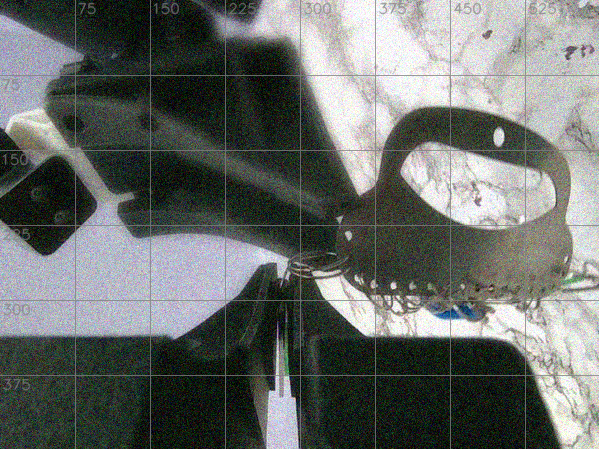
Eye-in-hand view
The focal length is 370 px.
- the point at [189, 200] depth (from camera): 17.6 cm.
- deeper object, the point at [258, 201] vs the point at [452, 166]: The point at [452, 166].
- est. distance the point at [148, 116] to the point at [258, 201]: 5.8 cm.
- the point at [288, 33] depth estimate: 66.6 cm.
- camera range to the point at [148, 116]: 14.0 cm.
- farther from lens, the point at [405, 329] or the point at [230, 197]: The point at [405, 329].
